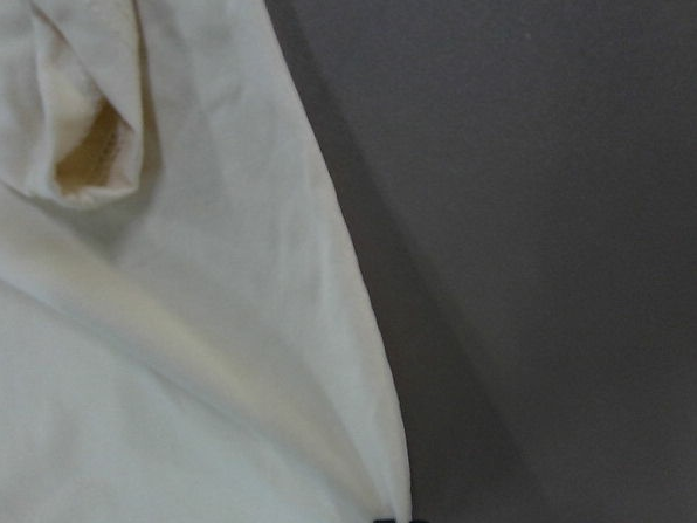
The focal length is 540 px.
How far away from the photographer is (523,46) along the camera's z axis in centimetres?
14.6

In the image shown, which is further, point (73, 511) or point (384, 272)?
point (73, 511)

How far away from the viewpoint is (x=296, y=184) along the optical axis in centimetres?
15.8

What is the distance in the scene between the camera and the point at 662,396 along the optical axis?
0.495ft

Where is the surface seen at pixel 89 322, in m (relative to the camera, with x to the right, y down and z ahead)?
(-0.083, 0.019, 0.174)

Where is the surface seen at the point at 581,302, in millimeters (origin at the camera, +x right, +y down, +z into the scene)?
(66, 12, 152)

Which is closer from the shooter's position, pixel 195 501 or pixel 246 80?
pixel 246 80

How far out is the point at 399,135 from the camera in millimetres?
155

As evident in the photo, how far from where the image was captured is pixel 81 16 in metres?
0.153

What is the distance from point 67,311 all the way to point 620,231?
0.169 m

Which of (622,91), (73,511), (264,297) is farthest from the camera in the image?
(73,511)

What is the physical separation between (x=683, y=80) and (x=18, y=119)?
0.191m

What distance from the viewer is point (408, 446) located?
16.6 cm

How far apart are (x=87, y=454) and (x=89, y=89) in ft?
0.395

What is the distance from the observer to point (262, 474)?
0.571 ft

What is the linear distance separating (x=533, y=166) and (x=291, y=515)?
13.0cm

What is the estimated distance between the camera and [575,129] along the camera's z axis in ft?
0.481

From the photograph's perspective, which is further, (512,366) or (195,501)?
(195,501)

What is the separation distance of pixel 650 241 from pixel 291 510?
134mm

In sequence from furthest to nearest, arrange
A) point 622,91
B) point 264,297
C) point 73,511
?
point 73,511
point 264,297
point 622,91

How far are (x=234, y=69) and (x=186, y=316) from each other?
77 mm

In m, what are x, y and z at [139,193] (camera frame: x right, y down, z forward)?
(-0.065, -0.021, 0.170)

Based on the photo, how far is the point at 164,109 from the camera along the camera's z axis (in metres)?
0.164
